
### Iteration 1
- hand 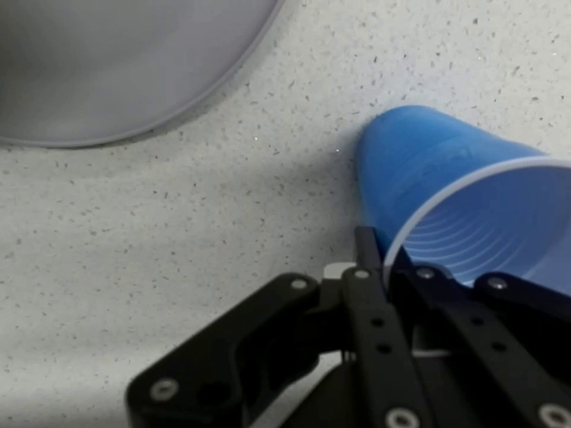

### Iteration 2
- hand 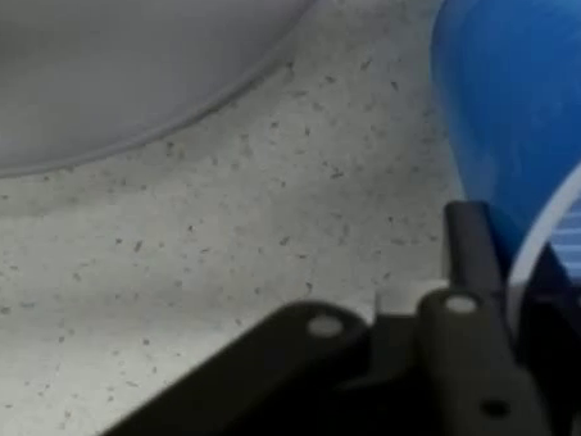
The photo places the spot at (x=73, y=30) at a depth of 26.5 cm.
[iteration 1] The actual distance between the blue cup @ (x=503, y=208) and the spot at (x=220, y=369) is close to 16.3 cm.
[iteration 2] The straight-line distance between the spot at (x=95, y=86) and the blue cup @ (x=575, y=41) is 15.3 cm.
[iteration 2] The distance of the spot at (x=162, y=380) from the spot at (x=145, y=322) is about 2.7 cm.
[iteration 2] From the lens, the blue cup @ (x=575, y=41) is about 16.3 cm away.
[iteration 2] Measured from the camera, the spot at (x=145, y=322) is 32.7 cm away.
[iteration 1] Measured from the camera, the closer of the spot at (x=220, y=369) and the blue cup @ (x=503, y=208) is the spot at (x=220, y=369).
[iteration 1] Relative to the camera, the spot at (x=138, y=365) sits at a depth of 31.7 cm.
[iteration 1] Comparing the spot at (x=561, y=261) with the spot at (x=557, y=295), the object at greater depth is the spot at (x=561, y=261).
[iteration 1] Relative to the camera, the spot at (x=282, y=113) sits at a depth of 23.6 cm.
